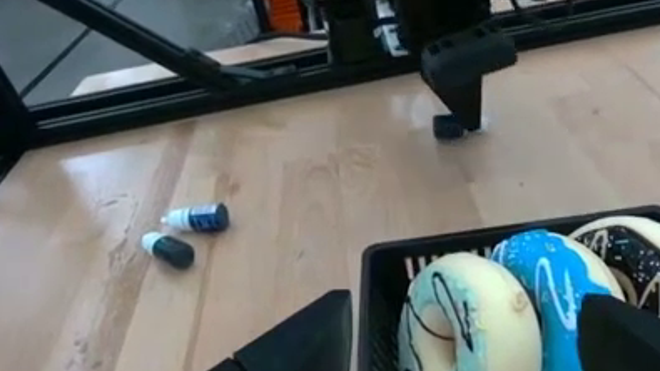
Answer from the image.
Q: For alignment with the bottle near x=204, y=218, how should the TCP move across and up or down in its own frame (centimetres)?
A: Move 15.6 cm left and 7.6 cm down.
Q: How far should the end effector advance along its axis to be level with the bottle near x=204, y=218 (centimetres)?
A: Roughly 25.9 cm.
